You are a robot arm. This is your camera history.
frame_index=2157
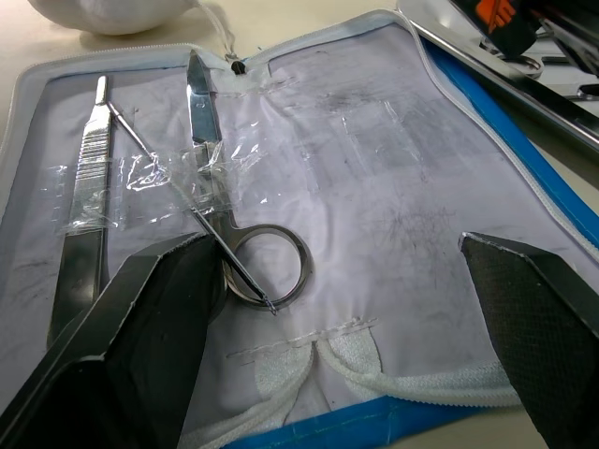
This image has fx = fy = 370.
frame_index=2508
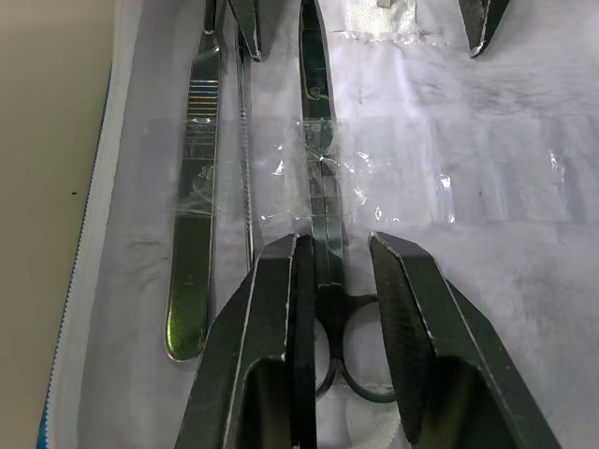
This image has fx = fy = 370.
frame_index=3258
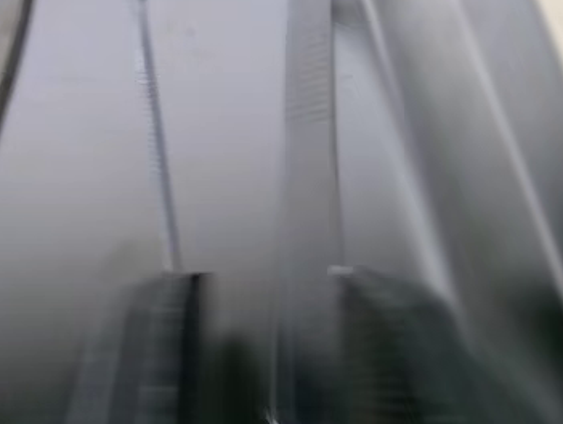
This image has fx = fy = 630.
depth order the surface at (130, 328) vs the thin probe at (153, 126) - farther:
The thin probe at (153, 126)
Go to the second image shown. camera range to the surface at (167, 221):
3.9 inches
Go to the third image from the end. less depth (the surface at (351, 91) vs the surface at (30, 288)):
The surface at (30, 288)
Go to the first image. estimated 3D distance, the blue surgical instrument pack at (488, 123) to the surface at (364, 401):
4.1 inches
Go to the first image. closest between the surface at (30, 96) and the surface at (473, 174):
The surface at (473, 174)
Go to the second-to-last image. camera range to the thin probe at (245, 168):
4.1 inches
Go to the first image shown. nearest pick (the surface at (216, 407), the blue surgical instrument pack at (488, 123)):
The surface at (216, 407)
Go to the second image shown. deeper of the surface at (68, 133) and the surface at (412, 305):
The surface at (68, 133)
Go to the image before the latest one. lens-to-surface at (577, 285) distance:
3.9 inches
